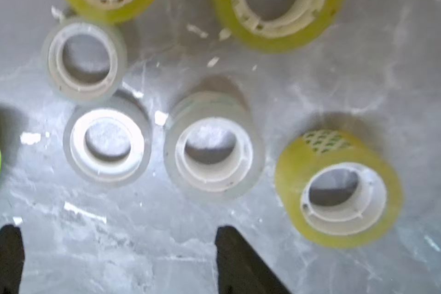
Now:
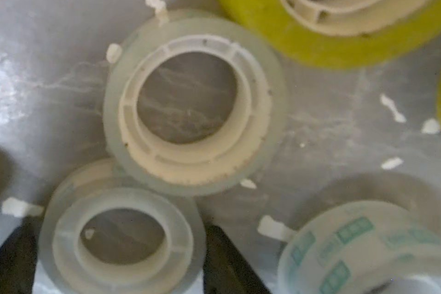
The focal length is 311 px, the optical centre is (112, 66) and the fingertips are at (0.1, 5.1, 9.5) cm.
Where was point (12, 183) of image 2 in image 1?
[22, 124]
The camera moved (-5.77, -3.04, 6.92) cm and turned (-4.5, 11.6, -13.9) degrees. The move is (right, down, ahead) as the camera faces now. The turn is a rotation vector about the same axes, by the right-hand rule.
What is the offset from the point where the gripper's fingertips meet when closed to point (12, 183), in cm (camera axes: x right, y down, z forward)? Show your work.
Match in image 1: (22, 124)
Lens distortion: small
With the camera's turn undone = (22, 124) rotated by (4.5, -11.6, 13.9) degrees = (-59, 70)
Disparity in y = 70 - 183 = -113 px
Pixels from centre = 70 - 66 = 4 px
Depth = (focal length * move down - pixels from centre * move ahead) / disparity = (311 * (-3.04) - 4 * 6.92) / (-113) = (-945.44 - 27.68) / (-113) = -973.12 / (-113) = 8.6 cm
Right of the camera: about -2.8 cm
Down from the camera: about 3.0 cm
Offset = (right, down, depth) - fingertips = (-2.8, 3.0, 8.6) - (0.1, 5.1, 9.5) = (-2.9, -2.1, -0.9) cm
Would the fingertips close on that exact spot? no
